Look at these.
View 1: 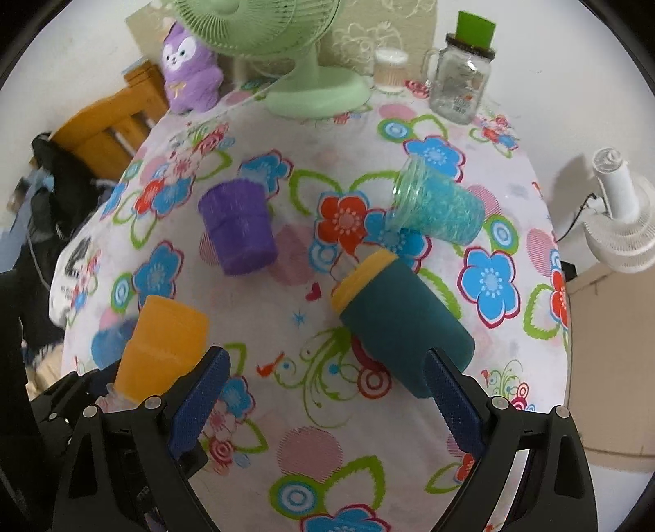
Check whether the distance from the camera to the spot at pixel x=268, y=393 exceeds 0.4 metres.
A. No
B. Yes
A
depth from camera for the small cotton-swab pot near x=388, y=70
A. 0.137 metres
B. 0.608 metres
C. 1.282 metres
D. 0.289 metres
D
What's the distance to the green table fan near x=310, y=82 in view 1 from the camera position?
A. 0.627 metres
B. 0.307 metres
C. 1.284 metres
B
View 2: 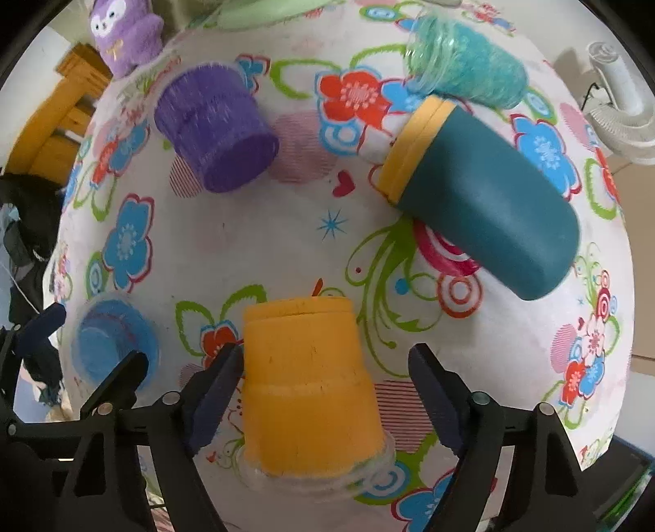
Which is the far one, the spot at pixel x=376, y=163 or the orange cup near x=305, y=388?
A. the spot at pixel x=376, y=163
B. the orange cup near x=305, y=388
A
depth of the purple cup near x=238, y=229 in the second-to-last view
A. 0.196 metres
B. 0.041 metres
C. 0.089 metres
A
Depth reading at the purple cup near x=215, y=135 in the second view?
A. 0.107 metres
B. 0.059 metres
A
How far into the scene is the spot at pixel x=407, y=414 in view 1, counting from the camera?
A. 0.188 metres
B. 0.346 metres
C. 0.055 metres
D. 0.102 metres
A
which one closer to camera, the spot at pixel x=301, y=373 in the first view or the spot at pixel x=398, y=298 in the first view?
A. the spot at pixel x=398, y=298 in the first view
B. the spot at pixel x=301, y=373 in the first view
A
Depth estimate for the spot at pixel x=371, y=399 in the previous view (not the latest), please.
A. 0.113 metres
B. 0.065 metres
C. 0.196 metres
C
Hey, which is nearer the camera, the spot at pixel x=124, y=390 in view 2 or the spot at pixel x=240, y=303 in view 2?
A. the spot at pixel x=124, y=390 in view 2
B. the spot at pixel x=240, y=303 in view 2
A
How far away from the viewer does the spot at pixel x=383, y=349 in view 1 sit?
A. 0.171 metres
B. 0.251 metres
A
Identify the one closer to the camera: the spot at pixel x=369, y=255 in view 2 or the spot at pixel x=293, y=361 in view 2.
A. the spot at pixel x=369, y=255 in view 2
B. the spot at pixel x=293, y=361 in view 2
B
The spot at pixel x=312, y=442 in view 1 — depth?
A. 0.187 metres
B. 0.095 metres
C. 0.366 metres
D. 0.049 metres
A
